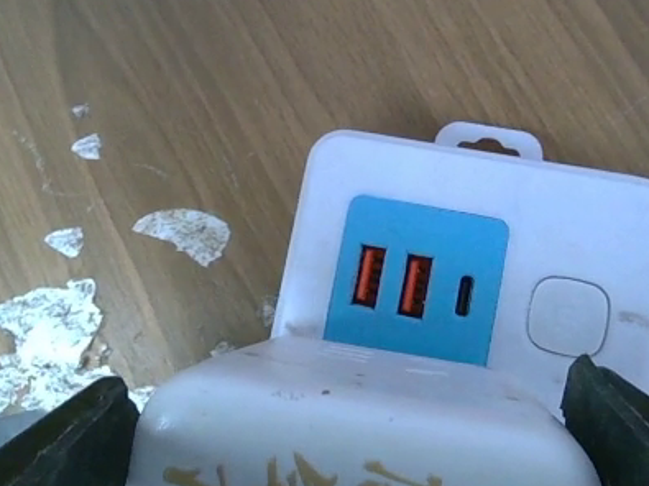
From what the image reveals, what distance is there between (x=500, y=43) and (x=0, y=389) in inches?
6.51

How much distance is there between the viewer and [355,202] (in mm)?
137

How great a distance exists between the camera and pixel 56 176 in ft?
0.609

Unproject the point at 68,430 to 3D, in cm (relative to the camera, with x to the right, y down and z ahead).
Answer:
(-2.9, 2.1, 7.6)

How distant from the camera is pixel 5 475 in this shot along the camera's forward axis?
2.60 inches

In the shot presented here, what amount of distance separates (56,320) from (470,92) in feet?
0.422

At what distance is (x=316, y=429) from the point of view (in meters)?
0.077

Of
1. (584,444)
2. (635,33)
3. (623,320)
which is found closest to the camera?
(584,444)

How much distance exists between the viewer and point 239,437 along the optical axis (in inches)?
3.06

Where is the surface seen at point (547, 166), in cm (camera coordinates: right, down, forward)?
(4.6, -1.6, 13.1)

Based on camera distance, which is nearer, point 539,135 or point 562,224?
point 562,224

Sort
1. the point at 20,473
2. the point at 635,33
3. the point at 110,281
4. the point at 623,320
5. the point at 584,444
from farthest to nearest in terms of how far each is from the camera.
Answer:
the point at 110,281 > the point at 635,33 > the point at 623,320 > the point at 584,444 > the point at 20,473

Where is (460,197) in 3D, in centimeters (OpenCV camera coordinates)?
(2.8, -0.9, 13.3)

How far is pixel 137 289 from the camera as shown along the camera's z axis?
0.584ft

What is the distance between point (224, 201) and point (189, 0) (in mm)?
60

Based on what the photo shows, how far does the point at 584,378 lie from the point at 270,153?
108 millimetres

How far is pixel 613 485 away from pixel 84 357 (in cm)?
14.2

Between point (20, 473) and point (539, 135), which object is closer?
point (20, 473)

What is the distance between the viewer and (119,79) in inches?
7.25

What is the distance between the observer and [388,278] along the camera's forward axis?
13.5 centimetres

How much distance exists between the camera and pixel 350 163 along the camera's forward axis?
0.138 m

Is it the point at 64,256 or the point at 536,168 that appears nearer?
the point at 536,168

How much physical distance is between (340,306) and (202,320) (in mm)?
53
